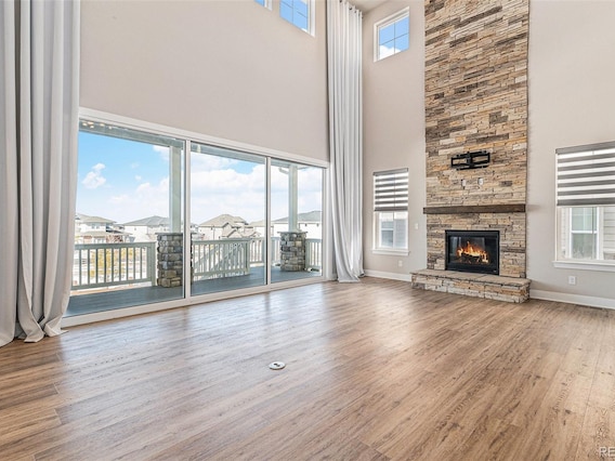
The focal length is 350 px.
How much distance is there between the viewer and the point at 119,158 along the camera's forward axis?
428cm

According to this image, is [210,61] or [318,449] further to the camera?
[210,61]

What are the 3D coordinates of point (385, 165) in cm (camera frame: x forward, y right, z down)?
(707, 163, -135)

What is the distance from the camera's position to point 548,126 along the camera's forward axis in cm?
503

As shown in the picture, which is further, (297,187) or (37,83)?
(297,187)

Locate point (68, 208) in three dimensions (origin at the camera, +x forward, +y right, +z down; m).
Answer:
(3.74, -2.49, -0.23)

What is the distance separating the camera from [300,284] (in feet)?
20.8

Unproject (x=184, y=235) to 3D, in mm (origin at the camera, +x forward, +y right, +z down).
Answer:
(4804, -1668, 66)

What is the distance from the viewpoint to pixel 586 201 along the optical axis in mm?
4674

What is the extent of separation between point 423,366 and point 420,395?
491 millimetres

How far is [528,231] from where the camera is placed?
207 inches

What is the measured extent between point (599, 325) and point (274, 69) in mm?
5775

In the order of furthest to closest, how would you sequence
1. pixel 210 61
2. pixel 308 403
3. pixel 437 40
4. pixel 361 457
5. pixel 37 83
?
pixel 437 40
pixel 210 61
pixel 37 83
pixel 308 403
pixel 361 457

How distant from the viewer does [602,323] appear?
384 cm

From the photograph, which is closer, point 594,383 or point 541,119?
point 594,383

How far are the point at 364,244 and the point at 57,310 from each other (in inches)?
212

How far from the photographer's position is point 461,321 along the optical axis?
3.93 meters

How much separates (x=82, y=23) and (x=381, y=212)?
5.54 metres

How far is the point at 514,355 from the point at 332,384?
5.52 feet

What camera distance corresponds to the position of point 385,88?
278 inches

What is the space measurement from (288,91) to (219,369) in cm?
489

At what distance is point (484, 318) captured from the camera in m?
4.06

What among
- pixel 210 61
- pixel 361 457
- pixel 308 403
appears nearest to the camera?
pixel 361 457
